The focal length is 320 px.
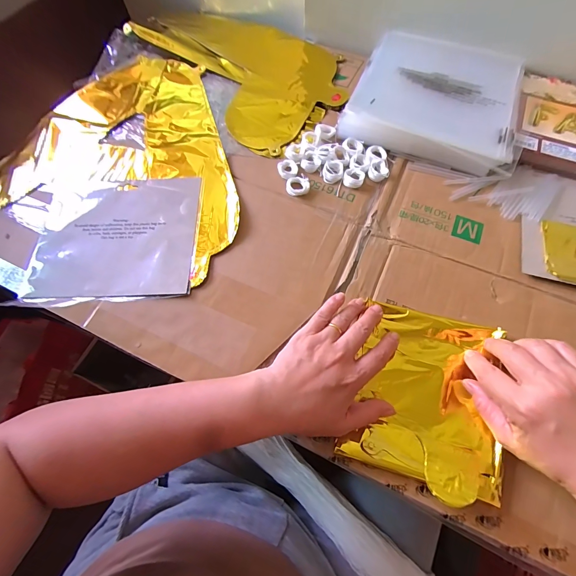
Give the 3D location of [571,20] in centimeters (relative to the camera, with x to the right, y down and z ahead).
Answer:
(46.6, -43.9, 52.7)

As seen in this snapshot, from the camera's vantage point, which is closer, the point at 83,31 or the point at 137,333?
the point at 137,333

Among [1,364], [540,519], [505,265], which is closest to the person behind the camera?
[540,519]

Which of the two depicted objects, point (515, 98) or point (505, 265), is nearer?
point (505, 265)

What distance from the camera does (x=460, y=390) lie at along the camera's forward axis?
321 mm

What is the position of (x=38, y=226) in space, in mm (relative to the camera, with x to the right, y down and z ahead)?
(-337, -83, 434)

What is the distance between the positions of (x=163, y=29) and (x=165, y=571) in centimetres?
79.4

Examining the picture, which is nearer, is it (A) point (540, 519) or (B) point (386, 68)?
(A) point (540, 519)

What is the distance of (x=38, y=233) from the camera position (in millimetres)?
431

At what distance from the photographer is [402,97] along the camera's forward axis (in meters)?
0.45

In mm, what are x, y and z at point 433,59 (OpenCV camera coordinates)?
(226, -355, 498)

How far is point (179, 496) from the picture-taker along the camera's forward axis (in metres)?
0.38

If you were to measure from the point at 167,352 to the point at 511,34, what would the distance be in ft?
2.56

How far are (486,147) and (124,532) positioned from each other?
0.62 metres

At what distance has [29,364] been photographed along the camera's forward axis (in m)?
0.72

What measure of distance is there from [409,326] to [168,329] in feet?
0.85

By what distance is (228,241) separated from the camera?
385 mm

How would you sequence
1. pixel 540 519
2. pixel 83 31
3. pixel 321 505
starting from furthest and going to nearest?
1. pixel 83 31
2. pixel 321 505
3. pixel 540 519

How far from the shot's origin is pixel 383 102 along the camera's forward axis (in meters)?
0.45

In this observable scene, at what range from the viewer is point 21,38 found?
0.78m

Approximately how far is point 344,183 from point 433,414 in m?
0.29

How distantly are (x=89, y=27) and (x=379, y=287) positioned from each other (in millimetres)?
1244

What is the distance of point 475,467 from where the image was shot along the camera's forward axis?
0.28 meters
